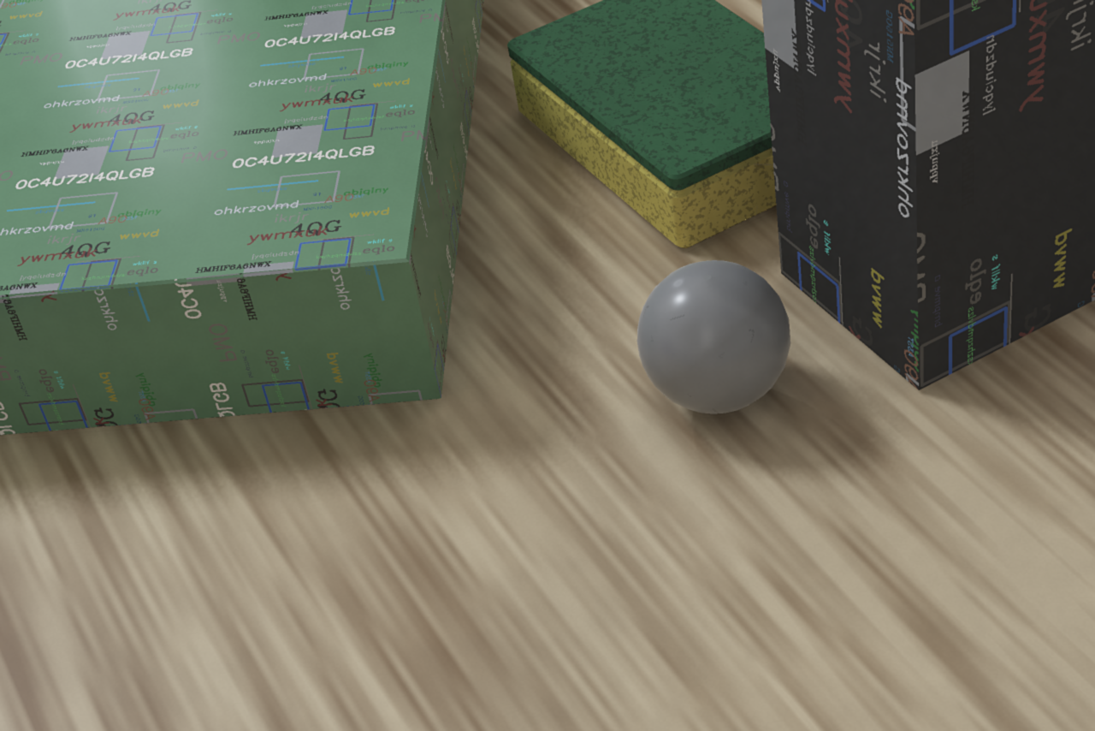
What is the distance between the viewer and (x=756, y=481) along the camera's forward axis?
51.4cm

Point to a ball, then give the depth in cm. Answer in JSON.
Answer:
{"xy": [713, 336], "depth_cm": 50.7}

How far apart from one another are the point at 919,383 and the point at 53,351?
0.249 meters

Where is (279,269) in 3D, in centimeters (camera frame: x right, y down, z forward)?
(-7.5, -2.7, 52.7)

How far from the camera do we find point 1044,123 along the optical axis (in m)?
0.497

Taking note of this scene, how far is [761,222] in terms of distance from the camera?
600 mm

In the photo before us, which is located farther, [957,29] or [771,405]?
[771,405]

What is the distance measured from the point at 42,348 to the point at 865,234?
0.780 feet

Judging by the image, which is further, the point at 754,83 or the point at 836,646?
the point at 754,83

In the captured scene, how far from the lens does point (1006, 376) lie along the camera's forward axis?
0.531 m

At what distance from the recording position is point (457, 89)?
0.639 m

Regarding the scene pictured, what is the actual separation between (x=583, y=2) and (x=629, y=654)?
0.322 metres

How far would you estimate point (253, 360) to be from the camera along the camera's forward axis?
54.8cm

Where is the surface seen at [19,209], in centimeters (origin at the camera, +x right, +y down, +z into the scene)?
(-15.9, -4.7, 56.8)

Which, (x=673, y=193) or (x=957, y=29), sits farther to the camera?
(x=673, y=193)

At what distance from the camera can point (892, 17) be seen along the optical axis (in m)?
0.461

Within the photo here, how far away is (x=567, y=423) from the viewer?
542mm

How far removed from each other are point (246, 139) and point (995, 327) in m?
0.231
